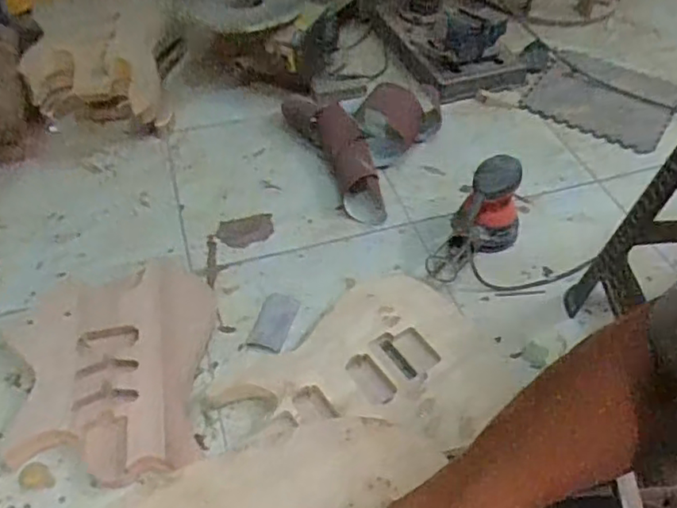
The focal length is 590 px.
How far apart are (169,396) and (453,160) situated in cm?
70.4

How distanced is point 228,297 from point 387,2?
83.1 centimetres

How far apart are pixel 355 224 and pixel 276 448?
0.667 m

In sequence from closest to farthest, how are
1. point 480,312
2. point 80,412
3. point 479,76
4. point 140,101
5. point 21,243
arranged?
1. point 80,412
2. point 480,312
3. point 21,243
4. point 140,101
5. point 479,76

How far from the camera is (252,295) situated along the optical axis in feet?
3.137

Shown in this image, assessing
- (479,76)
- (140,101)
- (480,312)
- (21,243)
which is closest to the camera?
(480,312)

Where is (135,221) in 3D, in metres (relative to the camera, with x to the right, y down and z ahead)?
(-0.358, -0.057, 1.069)

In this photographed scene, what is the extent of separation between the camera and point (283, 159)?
1185mm

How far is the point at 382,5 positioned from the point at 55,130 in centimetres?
79.1

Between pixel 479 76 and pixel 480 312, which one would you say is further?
pixel 479 76

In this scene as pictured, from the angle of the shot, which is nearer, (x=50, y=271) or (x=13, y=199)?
(x=50, y=271)

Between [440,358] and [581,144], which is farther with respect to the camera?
[581,144]

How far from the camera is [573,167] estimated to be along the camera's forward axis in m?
1.169

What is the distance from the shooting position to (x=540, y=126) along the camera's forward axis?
122.2 centimetres

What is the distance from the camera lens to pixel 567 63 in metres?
1.373

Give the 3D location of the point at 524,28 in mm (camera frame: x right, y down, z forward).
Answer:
(443, -536, 1397)

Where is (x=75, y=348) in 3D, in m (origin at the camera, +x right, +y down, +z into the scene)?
(-0.376, 0.135, 0.871)

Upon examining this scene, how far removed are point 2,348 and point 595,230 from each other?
987 mm

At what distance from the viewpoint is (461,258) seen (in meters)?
0.980

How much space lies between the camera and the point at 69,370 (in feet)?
2.801

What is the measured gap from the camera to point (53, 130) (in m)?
1.212

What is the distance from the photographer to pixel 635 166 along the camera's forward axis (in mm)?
1180

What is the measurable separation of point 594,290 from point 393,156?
0.472m
